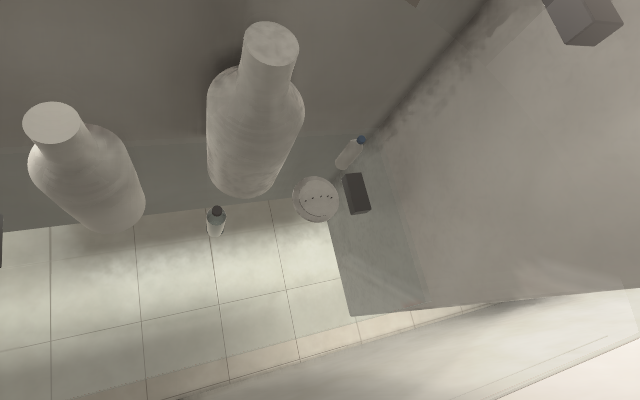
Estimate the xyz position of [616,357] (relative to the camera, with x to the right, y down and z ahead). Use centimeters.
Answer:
(83.5, 44.3, 98.1)

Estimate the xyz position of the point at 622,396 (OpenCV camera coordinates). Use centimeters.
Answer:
(64.4, 41.8, 74.1)

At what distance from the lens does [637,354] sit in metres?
0.965

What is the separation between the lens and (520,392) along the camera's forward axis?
89.6 cm

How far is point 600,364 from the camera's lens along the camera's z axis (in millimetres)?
957

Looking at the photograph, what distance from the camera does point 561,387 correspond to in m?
0.865

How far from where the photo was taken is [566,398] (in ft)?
2.614

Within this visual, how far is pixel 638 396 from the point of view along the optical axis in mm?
724

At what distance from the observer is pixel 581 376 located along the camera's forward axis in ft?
2.967

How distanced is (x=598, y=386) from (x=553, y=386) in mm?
96

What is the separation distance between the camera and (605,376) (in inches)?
34.15

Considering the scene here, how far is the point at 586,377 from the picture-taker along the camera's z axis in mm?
890

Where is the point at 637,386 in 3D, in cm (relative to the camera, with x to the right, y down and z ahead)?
(70.3, 41.3, 77.1)
